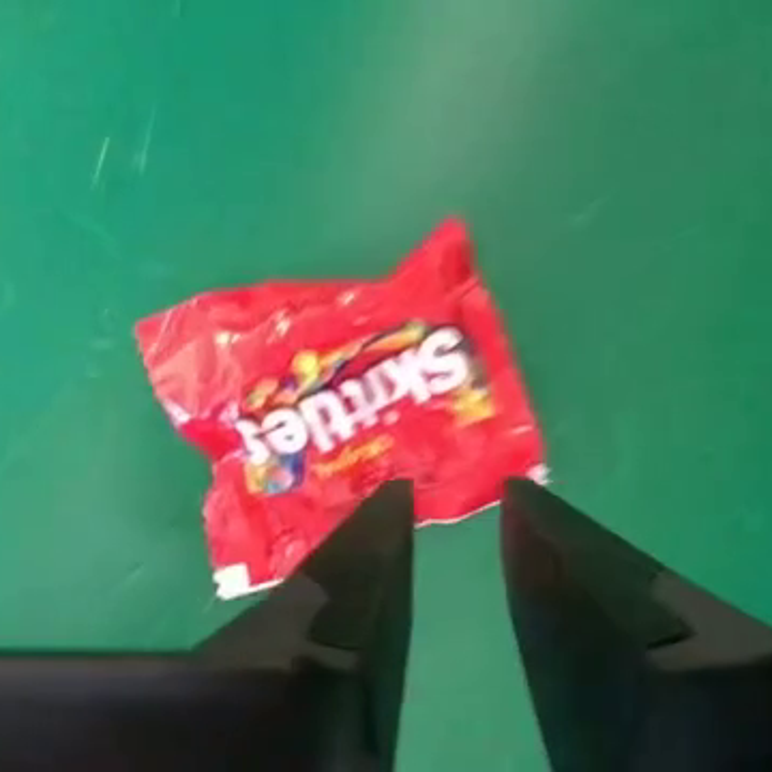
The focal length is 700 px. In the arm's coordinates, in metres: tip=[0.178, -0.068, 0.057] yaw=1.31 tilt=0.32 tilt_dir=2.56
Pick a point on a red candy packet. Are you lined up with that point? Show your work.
Red candy packet: pixel (337, 384)
Going straight down, the gripper lands at: (418, 460)
Gap right in the image: about -0.019 m
Gap up in the image: about 0.019 m
Image right, in the arm's axes = (cos(yaw), sin(yaw)) = (cos(1.31), sin(1.31)) = (0.258, 0.966)
Image up, in the arm's axes = (-sin(yaw), cos(yaw)) = (-0.966, 0.258)
Move = gap right * image right + gap up * image up = -0.019 * (0.258, 0.966) + 0.019 * (-0.966, 0.258) = (-0.023, -0.013) m
New position = tip + move = (0.178, -0.068) + (-0.023, -0.013) = (0.155, -0.081) m
Distance to move = sqrt((-0.023)^2 + (-0.013)^2) = 0.026 m
Lined up (within 0.02 m)? 0.026 >= 0.02, so no
